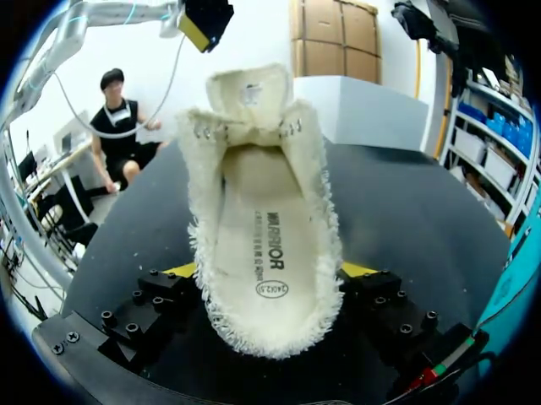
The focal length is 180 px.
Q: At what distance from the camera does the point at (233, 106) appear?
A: 141 mm
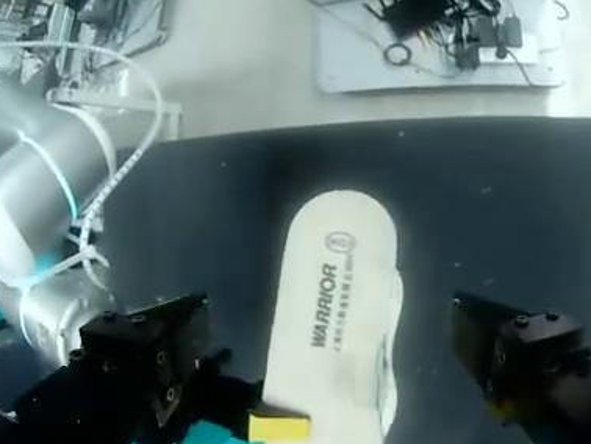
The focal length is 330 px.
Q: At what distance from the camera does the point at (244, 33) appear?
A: 1188 mm
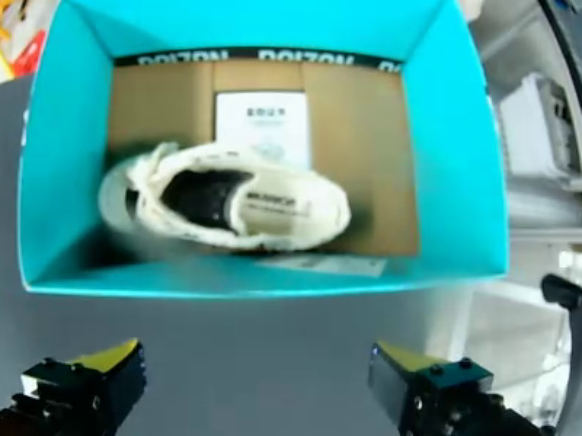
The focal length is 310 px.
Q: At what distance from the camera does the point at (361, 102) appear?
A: 365 mm
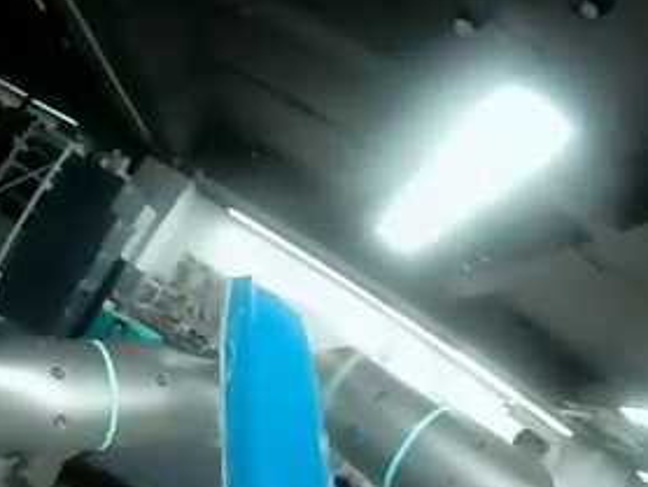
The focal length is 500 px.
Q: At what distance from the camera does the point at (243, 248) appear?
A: 4350 mm
